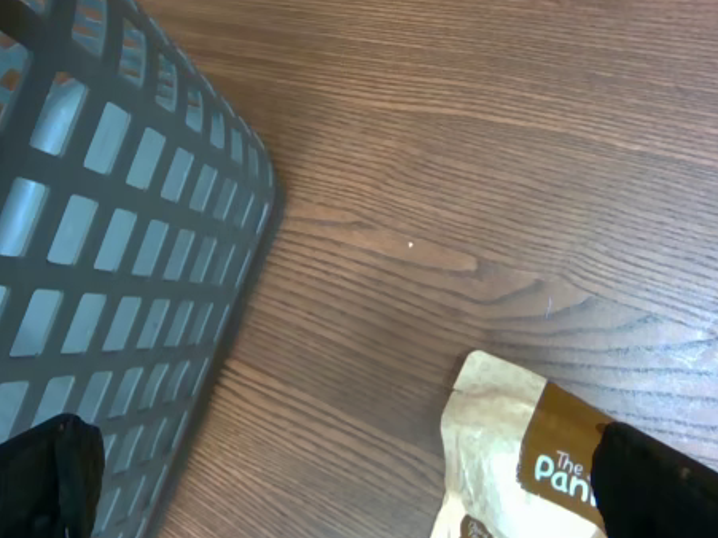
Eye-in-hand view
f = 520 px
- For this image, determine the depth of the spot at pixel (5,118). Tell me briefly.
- 14.5 centimetres from the camera.
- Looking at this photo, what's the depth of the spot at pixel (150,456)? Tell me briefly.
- Close to 29.5 centimetres.
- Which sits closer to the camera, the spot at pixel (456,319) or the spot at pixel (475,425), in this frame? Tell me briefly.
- Closer: the spot at pixel (475,425)
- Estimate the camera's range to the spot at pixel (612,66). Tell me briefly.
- Maybe 31.6 centimetres.
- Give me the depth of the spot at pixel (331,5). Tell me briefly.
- The spot at pixel (331,5) sits about 38.4 centimetres away.
